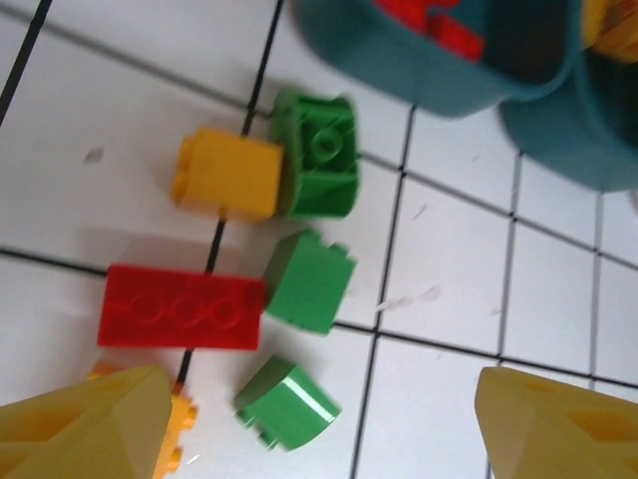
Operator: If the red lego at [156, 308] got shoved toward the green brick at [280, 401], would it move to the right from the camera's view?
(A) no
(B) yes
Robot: B
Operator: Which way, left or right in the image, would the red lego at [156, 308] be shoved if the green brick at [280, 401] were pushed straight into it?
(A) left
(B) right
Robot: A
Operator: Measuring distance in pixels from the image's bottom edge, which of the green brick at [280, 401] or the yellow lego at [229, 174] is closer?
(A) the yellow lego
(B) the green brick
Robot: B
